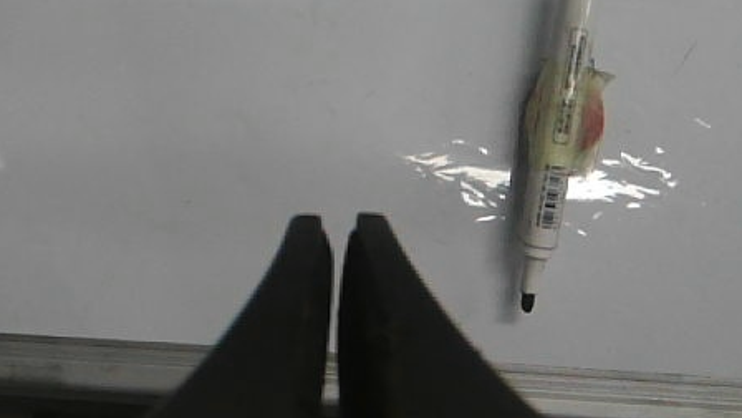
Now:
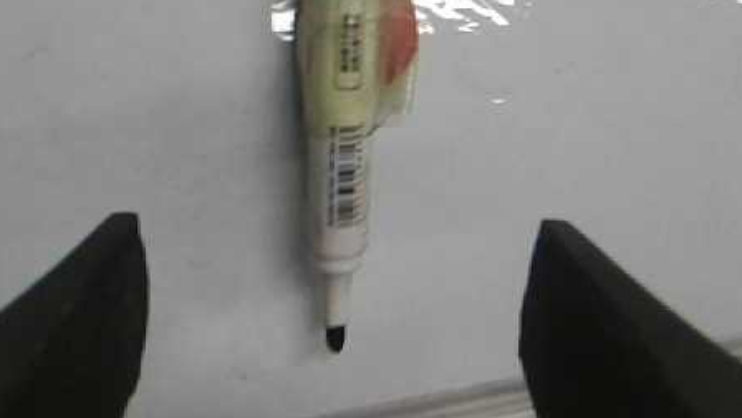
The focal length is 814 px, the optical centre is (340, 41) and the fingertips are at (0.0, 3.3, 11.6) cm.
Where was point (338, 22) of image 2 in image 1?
[559, 102]
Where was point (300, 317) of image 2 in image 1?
[503, 292]
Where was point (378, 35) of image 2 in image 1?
[581, 116]
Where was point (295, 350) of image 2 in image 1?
[496, 313]
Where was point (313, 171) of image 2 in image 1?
[529, 191]
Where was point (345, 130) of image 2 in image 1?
[554, 167]
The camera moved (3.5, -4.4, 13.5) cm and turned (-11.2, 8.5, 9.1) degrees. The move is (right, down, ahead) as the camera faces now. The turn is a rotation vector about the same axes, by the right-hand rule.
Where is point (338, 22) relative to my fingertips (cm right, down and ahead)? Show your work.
In image 1: (559, 102)
Lens distortion: small
Without the rotation = (559, 102) rotated by (11.2, -8.5, -9.1) degrees = (429, -82)
Parallax in y = -82 - 22 = -104 px
Pixels from centre = -82 - 41 = -123 px
Depth = (focal length × move down - pixels from centre × move ahead) / parallax = (814 × (-4.4) - (-123) × 13.5) / (-104) = (-3581.6 - (-1660.5)) / (-104) = -1921.1 / (-104) = 18.5 cm
Right of the camera = (x - centre x) × depth / focal length = (338 - 340) × 18.5 / 814 = 0.0 cm
Down from the camera = (y - centre y) × depth / focal length = (22 - 41) × 18.5 / 814 = -0.4 cm
From the fingertips = (right, down, depth) - fingertips = (0.0, -0.4, 18.5) - (0.0, 3.3, 11.6) = (0.0, -3.7, 6.9) cm
If I closed now, would that point be between the fingertips? no
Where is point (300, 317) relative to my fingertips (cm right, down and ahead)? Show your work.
In image 1: (503, 292)
Lens distortion: small
Without the rotation = (503, 292) rotated by (11.2, -8.5, -9.1) degrees = (400, 105)
Parallax in y = 105 - 317 = -212 px
Pixels from centre = 105 - 41 = 64 px
Depth = (focal length × move down - pixels from centre × move ahead) / parallax = (814 × (-4.4) - 64 × 13.5) / (-212) = (-3581.6 - 864) / (-212) = -4445.6 / (-212) = 21.0 cm
Right of the camera = (x - centre x) × depth / focal length = (300 - 340) × 21.0 / 814 = -1.0 cm
Down from the camera = (y - centre y) × depth / focal length = (317 - 41) × 21.0 / 814 = 7.1 cm
From the fingertips = (right, down, depth) - fingertips = (-1.0, 7.1, 21.0) - (0.0, 3.3, 11.6) = (-1.0, 3.8, 9.4) cm
If I closed now, would that point be between the fingertips? no
